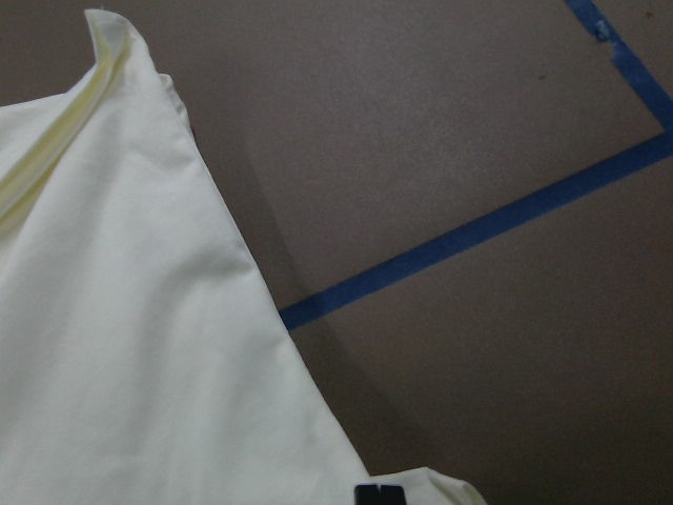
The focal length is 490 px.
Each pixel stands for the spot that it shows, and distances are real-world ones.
[request] Please compute the straight-line distance between the point at (399, 291) and the point at (62, 303).
[reply] approximately 15.2 cm
[request] Are the camera and the point at (399, 291) more than 40 cm apart?
[reply] nope
[request] Has the point at (16, 442) got more than 27 cm of space between it and the camera?
[reply] nope
[request] Checking: how far is the point at (326, 203) from my camera right now?
[reply] approximately 21.8 cm
